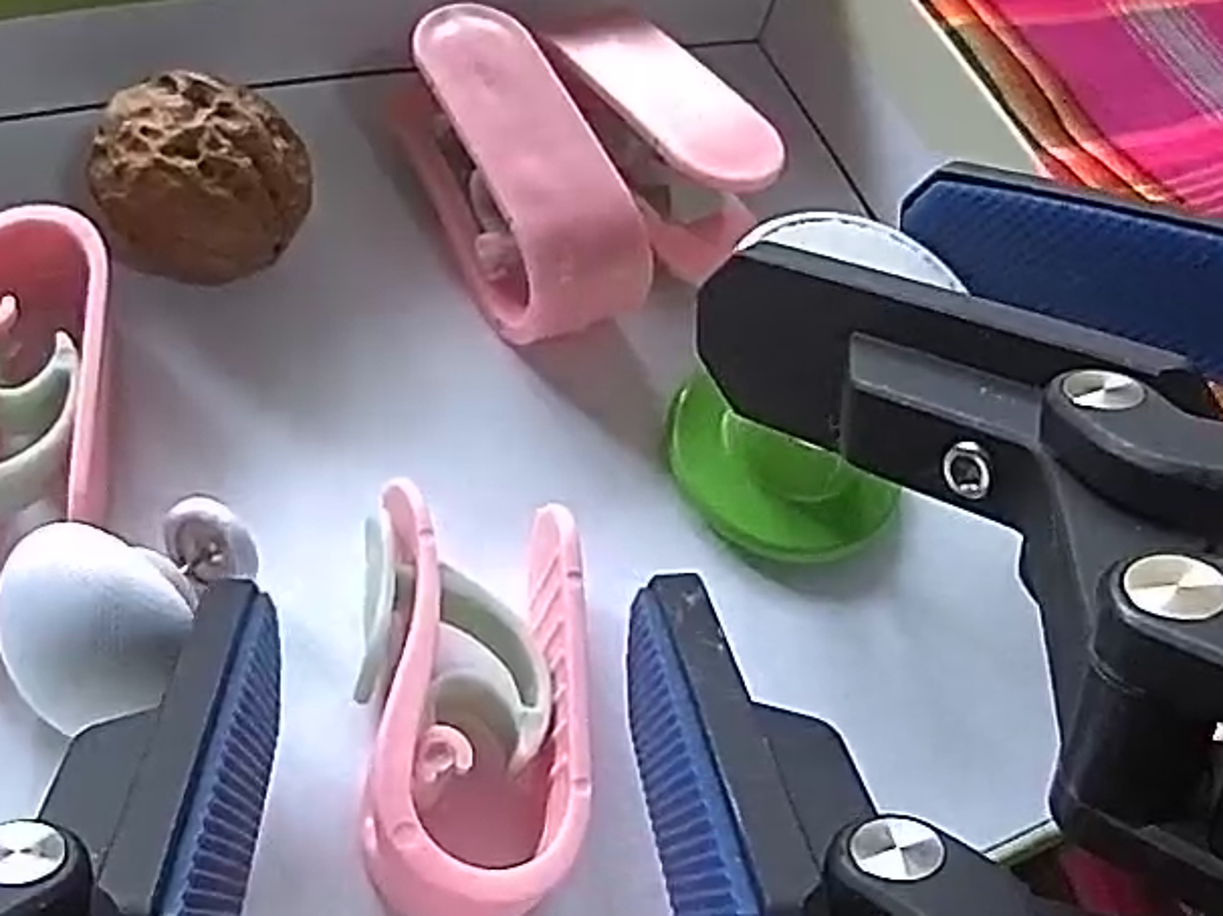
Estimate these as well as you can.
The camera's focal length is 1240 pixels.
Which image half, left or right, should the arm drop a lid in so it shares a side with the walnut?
left
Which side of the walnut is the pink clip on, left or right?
right
